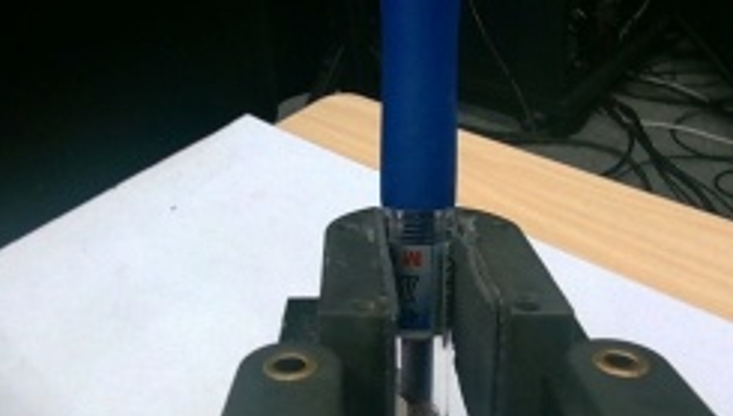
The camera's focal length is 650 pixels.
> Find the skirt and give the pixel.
not in the image
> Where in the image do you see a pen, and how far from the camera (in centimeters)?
417,91, 9.3 cm
